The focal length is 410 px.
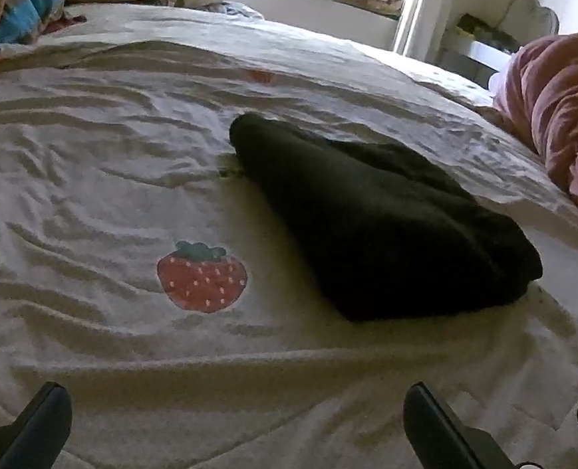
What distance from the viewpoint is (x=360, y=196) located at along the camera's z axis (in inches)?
10.40

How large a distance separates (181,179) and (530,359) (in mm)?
313

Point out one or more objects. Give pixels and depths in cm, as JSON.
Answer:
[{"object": "garment", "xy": [376, 225], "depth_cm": 23.8}, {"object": "bedspread", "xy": [36, 197], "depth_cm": 27.4}, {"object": "printed strawberry", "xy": [202, 279], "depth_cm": 24.3}]

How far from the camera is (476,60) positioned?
2.606 meters

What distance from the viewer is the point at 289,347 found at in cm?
21.1

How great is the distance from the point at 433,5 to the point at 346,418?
315.4 cm

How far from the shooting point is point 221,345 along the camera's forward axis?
20.1 cm

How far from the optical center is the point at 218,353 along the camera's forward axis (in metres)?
0.195

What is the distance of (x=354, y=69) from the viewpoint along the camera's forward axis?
1.063 metres

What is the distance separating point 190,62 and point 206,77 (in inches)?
3.23

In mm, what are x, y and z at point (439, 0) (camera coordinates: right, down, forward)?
(1159, -1734, 2534)

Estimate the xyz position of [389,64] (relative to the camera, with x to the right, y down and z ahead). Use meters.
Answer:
(0.383, -0.632, 1.398)

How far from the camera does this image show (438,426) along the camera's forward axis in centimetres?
8.9

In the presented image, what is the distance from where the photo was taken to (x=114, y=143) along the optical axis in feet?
1.205

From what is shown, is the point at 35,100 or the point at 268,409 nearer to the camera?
the point at 268,409

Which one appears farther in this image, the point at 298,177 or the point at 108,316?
the point at 298,177

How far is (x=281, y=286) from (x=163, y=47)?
0.572 metres

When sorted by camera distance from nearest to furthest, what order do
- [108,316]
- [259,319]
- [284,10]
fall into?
[108,316]
[259,319]
[284,10]
